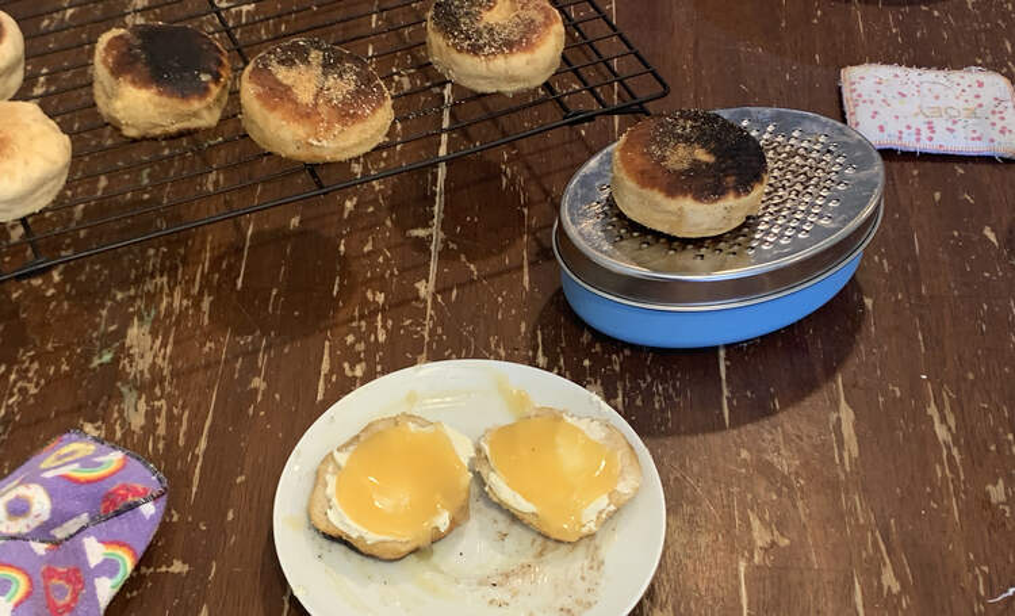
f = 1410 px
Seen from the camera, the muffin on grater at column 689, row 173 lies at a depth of 754 millimetres.
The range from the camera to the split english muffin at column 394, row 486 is 697 millimetres.
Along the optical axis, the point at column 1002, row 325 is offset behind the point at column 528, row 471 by 116 millimetres.
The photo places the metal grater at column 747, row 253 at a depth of 758 millimetres.
